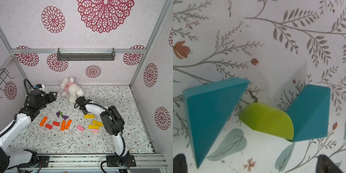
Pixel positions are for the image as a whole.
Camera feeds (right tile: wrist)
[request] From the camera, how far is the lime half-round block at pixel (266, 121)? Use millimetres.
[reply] About 116 millimetres.
